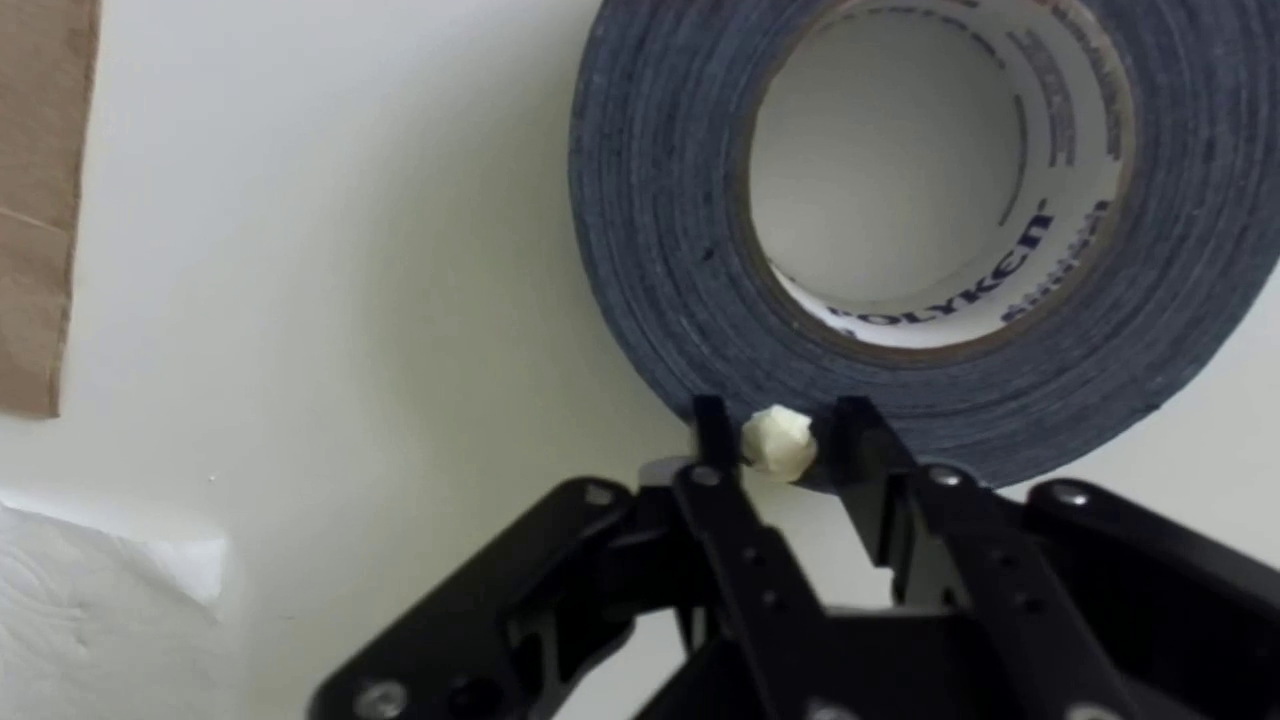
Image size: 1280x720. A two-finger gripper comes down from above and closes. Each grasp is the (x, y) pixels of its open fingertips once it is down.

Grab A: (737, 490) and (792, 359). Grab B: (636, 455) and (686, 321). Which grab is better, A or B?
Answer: A

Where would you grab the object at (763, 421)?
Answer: [[749, 495], [827, 369]]

